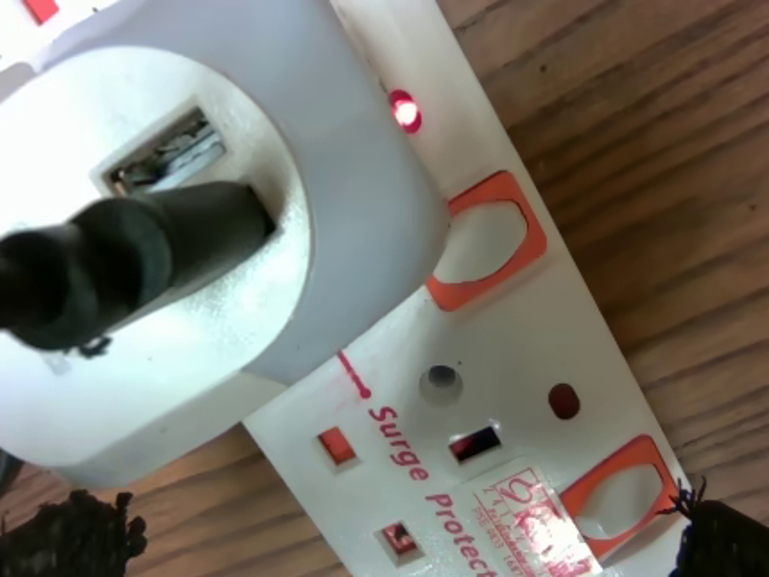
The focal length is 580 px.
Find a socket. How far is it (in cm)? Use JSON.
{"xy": [518, 413], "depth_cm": 10.0}
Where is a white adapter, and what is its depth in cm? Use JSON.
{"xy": [235, 135], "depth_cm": 5.7}
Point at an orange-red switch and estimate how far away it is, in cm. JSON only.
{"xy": [626, 497], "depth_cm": 10.5}
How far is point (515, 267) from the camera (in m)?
0.096
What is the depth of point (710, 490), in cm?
12.9
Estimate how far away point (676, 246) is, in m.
0.115
